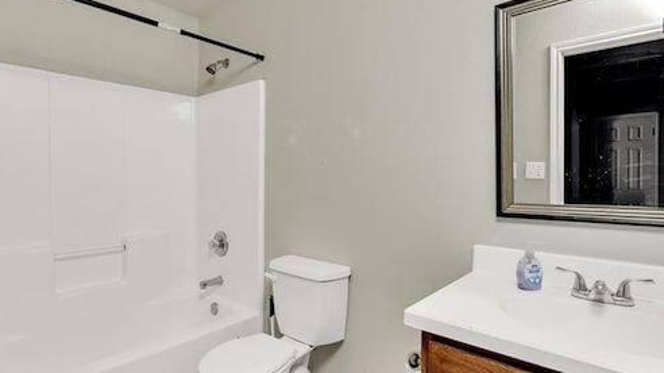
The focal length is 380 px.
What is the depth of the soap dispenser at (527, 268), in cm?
122.0
